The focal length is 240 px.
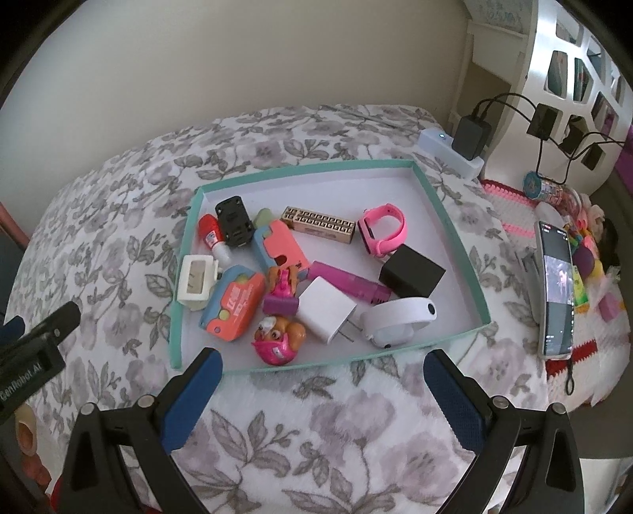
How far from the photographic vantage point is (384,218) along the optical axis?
27.4 centimetres

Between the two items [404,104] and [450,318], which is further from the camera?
[404,104]

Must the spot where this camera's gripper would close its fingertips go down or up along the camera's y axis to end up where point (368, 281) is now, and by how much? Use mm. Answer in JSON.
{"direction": "up", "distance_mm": 34}

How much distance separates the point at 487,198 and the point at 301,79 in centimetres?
45.2

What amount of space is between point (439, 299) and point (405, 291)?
0.149ft

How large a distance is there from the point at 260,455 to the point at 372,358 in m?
0.133

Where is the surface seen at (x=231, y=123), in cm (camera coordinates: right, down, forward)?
(-19.2, -33.2, 42.0)

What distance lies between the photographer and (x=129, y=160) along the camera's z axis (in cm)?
41.7

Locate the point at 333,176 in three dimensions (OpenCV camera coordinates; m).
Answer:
(0.017, -0.134, 0.302)

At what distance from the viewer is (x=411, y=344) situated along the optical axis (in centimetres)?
20.7

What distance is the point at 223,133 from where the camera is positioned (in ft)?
1.325

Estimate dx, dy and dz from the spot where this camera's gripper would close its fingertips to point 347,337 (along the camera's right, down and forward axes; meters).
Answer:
(0.022, 0.016, 0.085)

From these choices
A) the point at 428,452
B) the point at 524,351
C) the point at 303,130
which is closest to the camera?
the point at 428,452

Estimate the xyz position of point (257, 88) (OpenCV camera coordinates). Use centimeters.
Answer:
(-14.4, -43.0, 41.4)

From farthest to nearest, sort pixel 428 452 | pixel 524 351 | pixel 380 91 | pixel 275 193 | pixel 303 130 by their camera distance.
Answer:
pixel 380 91
pixel 303 130
pixel 275 193
pixel 524 351
pixel 428 452

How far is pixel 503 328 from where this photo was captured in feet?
0.680

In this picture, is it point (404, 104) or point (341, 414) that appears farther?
point (404, 104)

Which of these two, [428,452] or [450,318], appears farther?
[450,318]

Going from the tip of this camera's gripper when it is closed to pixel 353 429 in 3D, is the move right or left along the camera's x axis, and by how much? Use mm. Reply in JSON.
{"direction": "right", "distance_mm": 26}

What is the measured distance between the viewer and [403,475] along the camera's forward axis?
0.494 ft

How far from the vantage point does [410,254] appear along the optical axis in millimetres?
218

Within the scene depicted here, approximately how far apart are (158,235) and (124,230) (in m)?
0.097

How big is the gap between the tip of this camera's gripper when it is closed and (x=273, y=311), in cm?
6.9

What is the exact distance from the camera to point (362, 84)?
420mm

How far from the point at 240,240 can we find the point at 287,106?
39.6 cm

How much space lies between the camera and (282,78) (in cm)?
39.9

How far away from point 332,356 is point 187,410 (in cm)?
15.1
